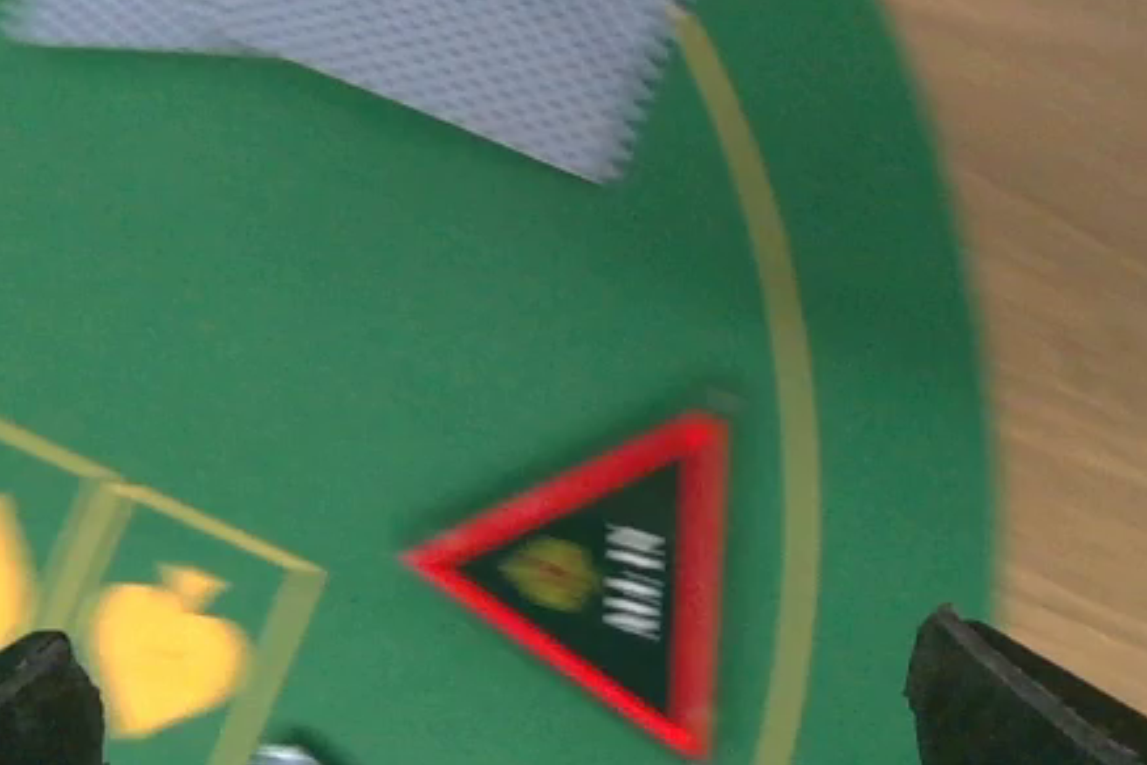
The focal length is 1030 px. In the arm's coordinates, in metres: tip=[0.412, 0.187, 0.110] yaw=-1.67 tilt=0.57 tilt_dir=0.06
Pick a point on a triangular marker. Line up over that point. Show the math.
Triangular marker: at (608, 554)
Where the gripper would land: (557, 567)
Gap right in the picture ≈ 0.010 m
Gap up in the picture ≈ 0.002 m
Picture right, in the arm's axes = (cos(yaw), sin(yaw)) = (cos(-1.67), sin(-1.67)) = (-0.099, -0.995)
Picture up, in the arm's axes = (-sin(yaw), cos(yaw)) = (0.995, -0.099)
Move = gap right * picture right + gap up * picture up = 0.010 * (-0.099, -0.995) + 0.002 * (0.995, -0.099) = (0.001, -0.010) m
New position = tip + move = (0.412, 0.187) + (0.001, -0.010) = (0.413, 0.177) m
Length of the move = sqrt(0.001^2 + (-0.010)^2) = 0.010 m
Lined up already (within 0.02 m)? 0.010 < 0.02, so yes
